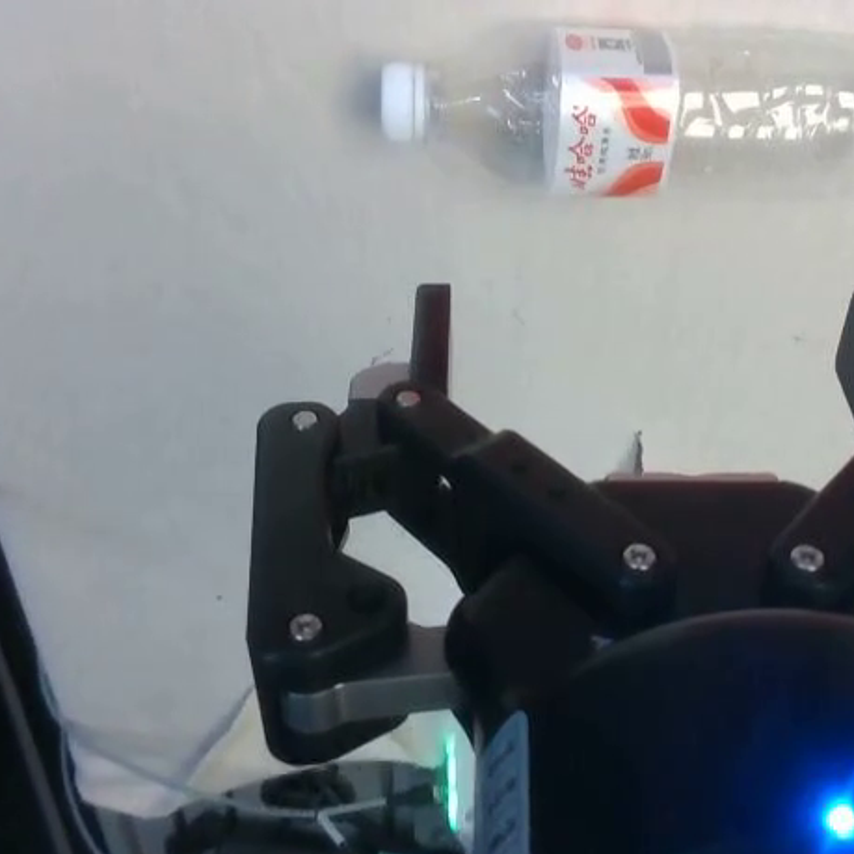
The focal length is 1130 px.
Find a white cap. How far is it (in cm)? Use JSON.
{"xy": [404, 79], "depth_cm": 47.1}
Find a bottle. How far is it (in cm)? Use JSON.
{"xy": [577, 110], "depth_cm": 46.0}
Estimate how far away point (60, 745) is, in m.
0.832
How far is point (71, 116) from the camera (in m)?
0.515
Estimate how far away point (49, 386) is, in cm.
61.0
